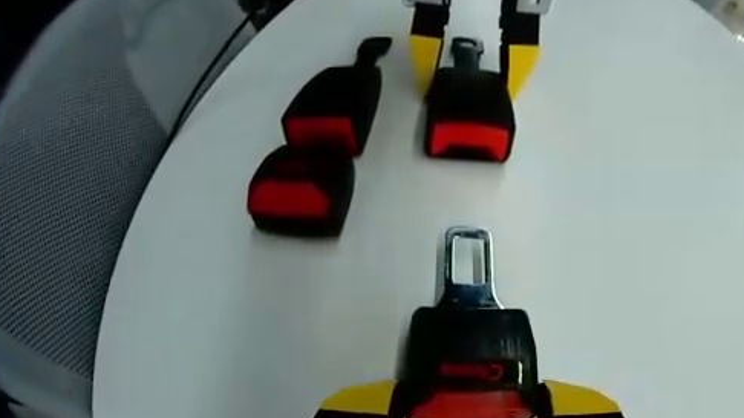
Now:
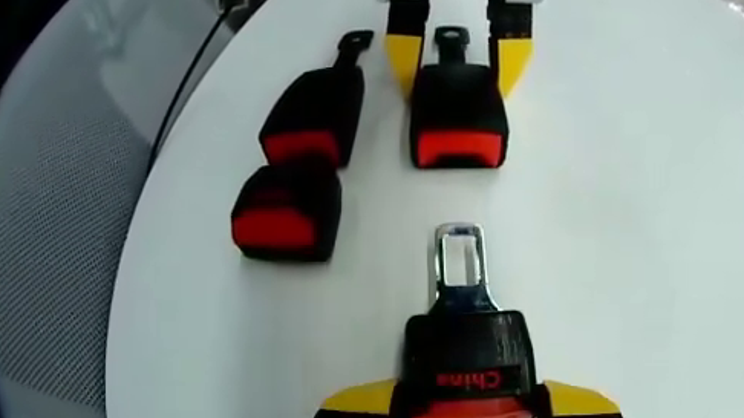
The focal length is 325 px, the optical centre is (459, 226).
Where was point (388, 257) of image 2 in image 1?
[396, 237]
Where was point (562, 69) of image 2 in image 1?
[568, 81]
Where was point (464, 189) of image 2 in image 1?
[472, 180]
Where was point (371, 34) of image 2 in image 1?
[389, 40]
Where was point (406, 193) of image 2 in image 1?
[417, 179]
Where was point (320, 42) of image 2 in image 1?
[341, 43]
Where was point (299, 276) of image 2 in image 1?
[309, 250]
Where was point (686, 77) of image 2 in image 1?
[688, 94]
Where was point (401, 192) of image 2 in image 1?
[413, 178]
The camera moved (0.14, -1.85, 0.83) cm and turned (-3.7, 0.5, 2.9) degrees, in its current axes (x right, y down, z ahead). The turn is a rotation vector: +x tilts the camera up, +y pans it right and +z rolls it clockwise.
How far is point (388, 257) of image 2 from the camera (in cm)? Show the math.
In image 1: (396, 237)
Lens distortion: small
Without the rotation = (396, 237) rotated by (3.7, -0.5, -2.9) degrees = (393, 219)
Shift in y = 219 - 257 = -38 px
Pixels from centre = 219 - 226 = -7 px
Depth = (focal length * move down - pixels from centre * move ahead) / shift = (325 * (-1.85) - (-7) * 0.83) / (-38) = (-601.25 - (-5.81)) / (-38) = -595.44 / (-38) = 15.7 cm
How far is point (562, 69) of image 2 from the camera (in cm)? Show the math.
In image 1: (568, 81)
Lens distortion: too large to triangulate
Depth ≈ 23.6 cm
